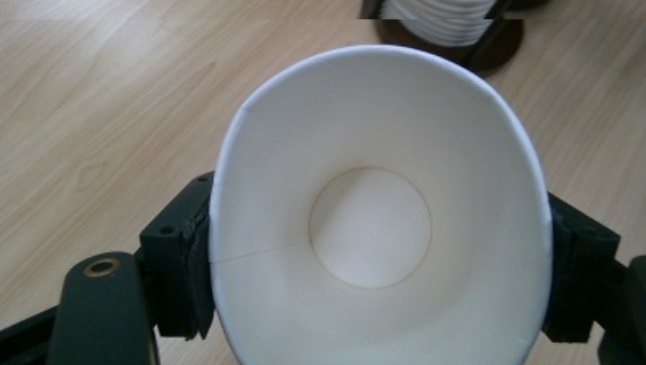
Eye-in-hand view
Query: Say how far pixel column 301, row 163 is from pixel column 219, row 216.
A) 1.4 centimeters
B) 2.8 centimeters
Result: B
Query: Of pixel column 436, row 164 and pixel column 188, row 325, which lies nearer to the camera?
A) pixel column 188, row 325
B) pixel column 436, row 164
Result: A
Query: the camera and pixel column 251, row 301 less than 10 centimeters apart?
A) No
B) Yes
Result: B
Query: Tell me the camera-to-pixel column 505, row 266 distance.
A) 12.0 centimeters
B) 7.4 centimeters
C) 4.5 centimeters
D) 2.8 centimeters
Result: B
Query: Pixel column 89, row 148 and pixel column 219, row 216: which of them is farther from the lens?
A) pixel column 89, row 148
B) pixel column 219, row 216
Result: A
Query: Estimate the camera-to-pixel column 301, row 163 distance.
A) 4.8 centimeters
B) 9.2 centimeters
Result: B
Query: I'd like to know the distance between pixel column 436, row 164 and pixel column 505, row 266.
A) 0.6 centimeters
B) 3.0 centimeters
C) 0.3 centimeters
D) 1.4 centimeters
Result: B
